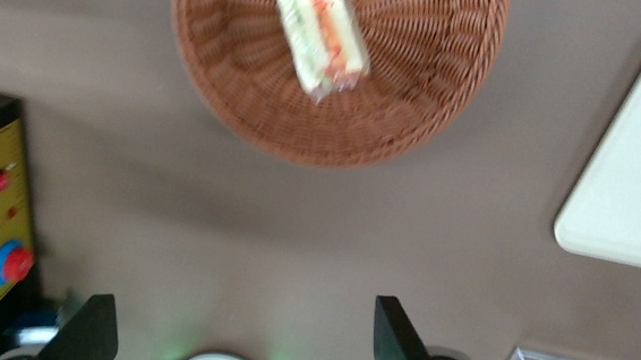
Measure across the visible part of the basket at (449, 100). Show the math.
Real size ≈ 29.2 cm
Opposite edges: (174, 25), (504, 25)
Size in the image = 504 - 174 = 330 px
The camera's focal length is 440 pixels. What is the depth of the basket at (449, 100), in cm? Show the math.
Depth = focal length × real size / size in the image = 440 × 29.2 / 330 = 38.9 cm
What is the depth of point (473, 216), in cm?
52.2
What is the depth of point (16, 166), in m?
0.54
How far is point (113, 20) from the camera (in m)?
0.47
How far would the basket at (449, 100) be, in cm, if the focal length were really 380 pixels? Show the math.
Depth = focal length × real size / size in the image = 380 × 29.2 / 330 = 33.6 cm
